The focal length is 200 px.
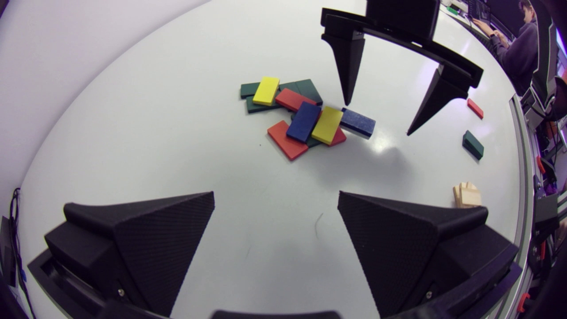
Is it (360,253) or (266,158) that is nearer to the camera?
(360,253)

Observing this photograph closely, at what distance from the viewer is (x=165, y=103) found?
9.71 inches

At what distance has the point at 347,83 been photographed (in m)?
0.191

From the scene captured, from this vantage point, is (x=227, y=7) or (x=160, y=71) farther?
(x=227, y=7)

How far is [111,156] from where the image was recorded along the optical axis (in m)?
0.209

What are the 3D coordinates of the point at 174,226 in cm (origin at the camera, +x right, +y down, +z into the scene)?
(-4.0, 3.2, 6.8)

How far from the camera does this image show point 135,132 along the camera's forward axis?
22.6 cm

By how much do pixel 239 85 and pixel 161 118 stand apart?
114 millimetres

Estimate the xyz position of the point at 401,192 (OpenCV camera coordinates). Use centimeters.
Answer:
(12.7, 4.7, 16.8)

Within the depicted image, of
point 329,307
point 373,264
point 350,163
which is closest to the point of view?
point 373,264

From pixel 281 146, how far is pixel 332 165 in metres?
0.052

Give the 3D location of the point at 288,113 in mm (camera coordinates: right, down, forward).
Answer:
(15, -35, 223)

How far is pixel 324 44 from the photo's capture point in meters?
0.296

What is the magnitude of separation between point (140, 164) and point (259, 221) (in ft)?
0.514

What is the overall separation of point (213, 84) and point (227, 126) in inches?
3.13

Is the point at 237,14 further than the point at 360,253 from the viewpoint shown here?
Yes

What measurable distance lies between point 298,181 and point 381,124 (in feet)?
0.393

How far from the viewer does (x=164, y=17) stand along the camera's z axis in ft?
1.359

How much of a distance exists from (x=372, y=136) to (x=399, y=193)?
6.9cm

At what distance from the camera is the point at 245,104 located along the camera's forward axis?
9.21 inches

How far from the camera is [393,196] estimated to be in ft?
0.547

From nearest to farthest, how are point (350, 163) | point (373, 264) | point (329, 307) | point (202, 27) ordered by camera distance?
point (373, 264) < point (329, 307) < point (350, 163) < point (202, 27)

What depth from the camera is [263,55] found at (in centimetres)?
28.3
